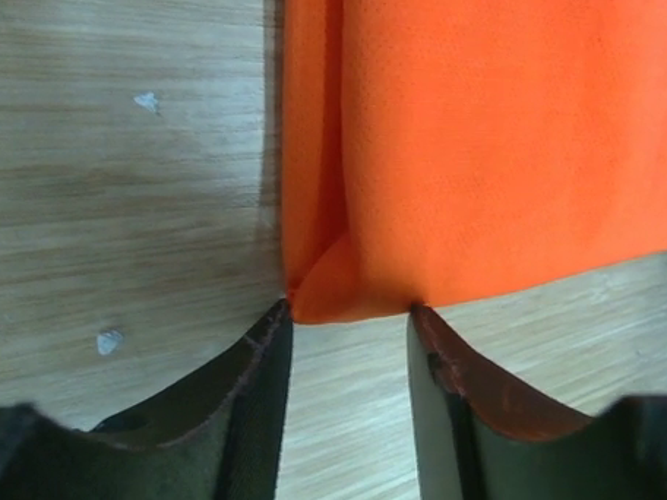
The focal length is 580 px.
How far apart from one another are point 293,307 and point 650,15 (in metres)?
0.140

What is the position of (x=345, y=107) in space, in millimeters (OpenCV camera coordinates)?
(3, -32, 130)

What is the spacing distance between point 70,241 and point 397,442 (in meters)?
0.130

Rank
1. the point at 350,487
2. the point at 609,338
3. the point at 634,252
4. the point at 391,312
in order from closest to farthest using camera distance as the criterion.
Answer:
the point at 391,312 < the point at 350,487 < the point at 634,252 < the point at 609,338

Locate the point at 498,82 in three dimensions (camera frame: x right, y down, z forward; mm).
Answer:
(43, -44, 148)

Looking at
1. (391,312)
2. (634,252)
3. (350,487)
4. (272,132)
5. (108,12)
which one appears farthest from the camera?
(634,252)

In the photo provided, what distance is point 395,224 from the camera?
0.467ft

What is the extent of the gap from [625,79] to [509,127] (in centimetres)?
5.1

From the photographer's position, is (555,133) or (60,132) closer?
(60,132)

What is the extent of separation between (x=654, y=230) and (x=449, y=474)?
168 mm

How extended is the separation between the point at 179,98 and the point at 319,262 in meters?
0.051

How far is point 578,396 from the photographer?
260 mm

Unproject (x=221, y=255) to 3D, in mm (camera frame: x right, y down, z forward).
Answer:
(-26, 1, 137)

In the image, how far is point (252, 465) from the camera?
0.293 feet

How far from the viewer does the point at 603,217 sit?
0.624 ft

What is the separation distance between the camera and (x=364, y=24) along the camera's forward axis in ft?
0.399

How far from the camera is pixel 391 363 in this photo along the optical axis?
0.599ft

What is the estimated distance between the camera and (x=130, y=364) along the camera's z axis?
13.5cm

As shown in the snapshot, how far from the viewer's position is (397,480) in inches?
8.15

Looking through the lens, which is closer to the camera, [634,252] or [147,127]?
[147,127]

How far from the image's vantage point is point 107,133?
0.374 ft

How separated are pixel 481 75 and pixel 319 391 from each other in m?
0.099
